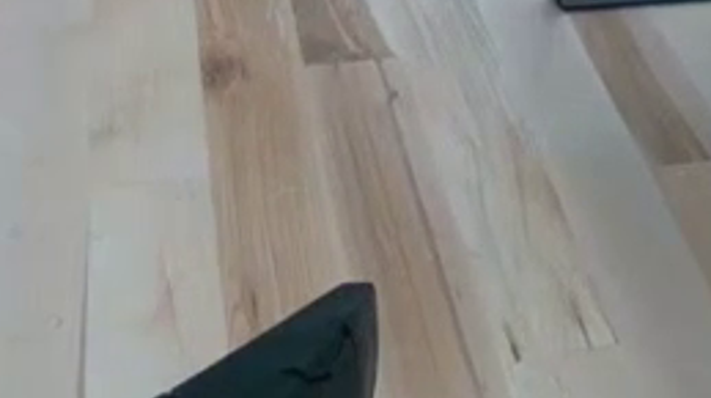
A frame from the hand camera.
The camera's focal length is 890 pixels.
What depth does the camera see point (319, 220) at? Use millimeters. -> roughly 345 mm
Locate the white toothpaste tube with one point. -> This photo doesn't show any white toothpaste tube.
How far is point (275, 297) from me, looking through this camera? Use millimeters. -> roughly 323 mm
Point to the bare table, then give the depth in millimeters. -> (39, 86), 393 mm
